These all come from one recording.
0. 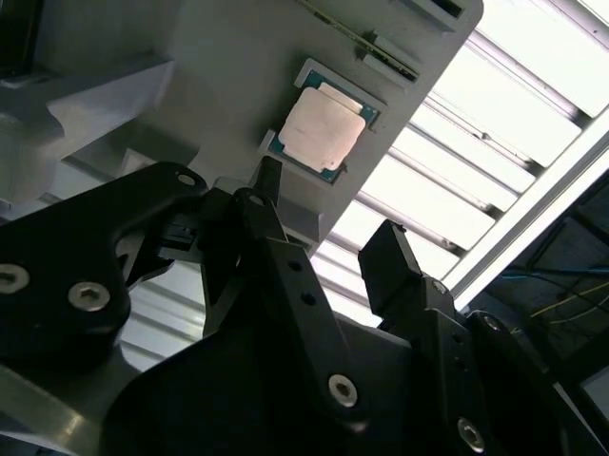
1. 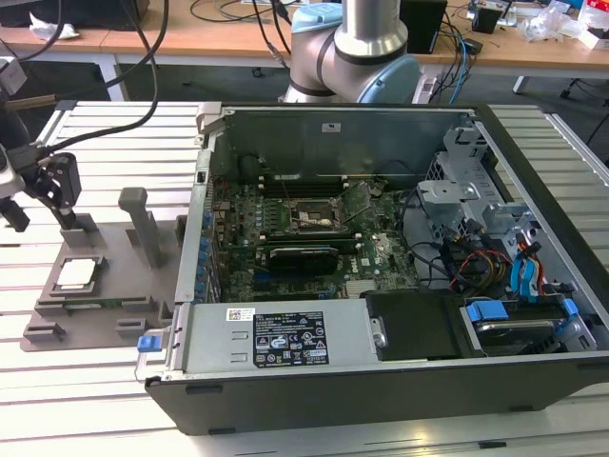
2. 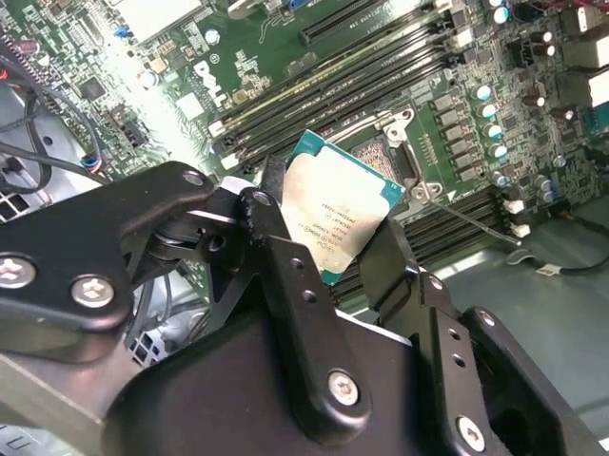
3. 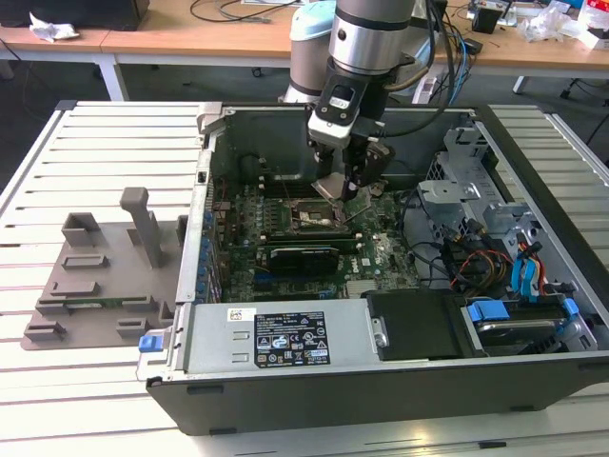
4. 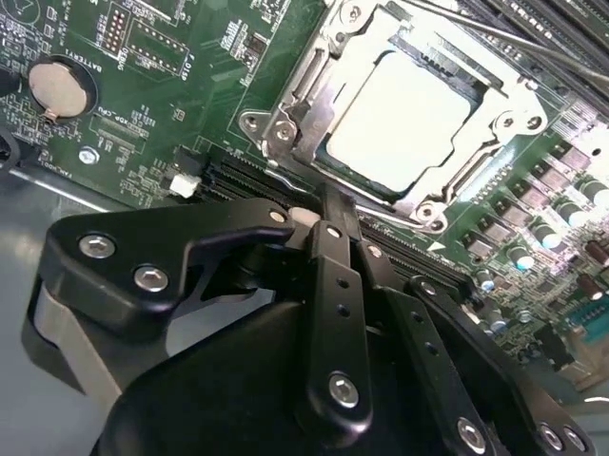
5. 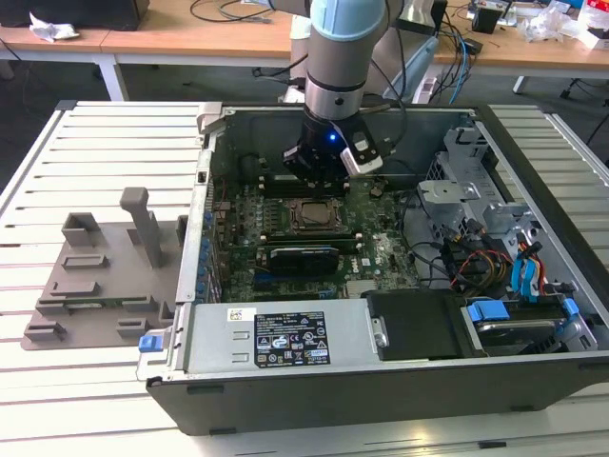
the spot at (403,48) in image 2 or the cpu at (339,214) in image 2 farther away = the spot at (403,48) in image 2
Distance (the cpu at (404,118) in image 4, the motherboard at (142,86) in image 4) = 9.9cm
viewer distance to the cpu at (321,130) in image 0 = 22.7cm
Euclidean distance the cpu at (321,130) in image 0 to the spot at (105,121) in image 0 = 11.7cm
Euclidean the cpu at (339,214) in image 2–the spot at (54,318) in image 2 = 10.6cm
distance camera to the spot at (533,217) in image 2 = 27.4cm
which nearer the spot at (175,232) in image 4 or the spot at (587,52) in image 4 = the spot at (175,232) in image 4
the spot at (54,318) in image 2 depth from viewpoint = 5.4cm
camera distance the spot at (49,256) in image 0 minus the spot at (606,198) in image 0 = -108.8cm
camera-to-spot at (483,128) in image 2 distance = 24.2cm
